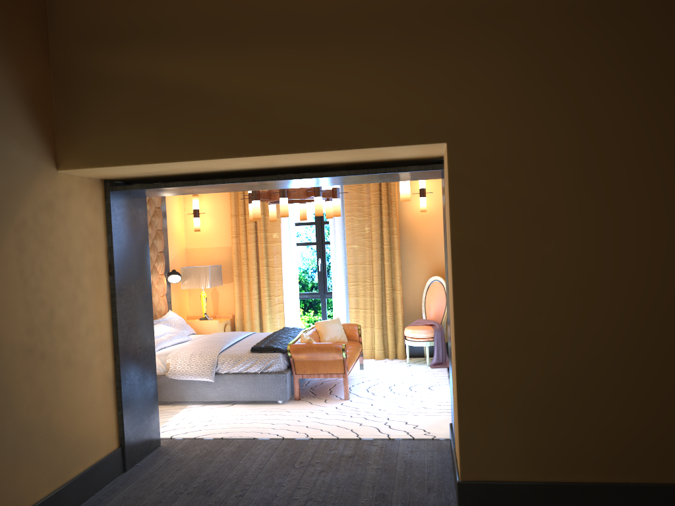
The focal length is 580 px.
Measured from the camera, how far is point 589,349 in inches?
132

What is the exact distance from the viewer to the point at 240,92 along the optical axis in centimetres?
359

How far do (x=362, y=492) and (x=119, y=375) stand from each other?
1.99m

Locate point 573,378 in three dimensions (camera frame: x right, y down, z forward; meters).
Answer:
(1.36, 0.65, 3.36)

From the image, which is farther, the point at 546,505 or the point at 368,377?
the point at 368,377

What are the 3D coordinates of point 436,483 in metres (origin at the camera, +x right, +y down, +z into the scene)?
(0.67, 1.47, 3.94)

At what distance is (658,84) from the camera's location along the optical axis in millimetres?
3234

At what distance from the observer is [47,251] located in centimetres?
366

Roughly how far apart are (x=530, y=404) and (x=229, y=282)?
234 inches

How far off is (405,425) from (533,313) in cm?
218

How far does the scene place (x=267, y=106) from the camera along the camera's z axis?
11.7 feet

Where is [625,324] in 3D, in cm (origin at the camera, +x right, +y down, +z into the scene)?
(163, 34, 331)

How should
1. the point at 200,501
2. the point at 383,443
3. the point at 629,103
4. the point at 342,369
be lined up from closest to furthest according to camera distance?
the point at 629,103 → the point at 200,501 → the point at 383,443 → the point at 342,369

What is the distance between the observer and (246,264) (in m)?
8.40

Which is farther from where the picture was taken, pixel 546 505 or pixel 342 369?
pixel 342 369

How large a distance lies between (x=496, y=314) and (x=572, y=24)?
1693mm

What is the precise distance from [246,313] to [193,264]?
114 cm

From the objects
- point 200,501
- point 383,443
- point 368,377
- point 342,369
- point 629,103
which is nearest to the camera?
point 629,103

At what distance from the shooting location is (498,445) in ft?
11.3

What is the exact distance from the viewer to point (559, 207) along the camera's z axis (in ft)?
10.9

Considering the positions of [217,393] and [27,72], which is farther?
[217,393]

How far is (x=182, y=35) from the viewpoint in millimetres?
3629

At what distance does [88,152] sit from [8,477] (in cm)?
198
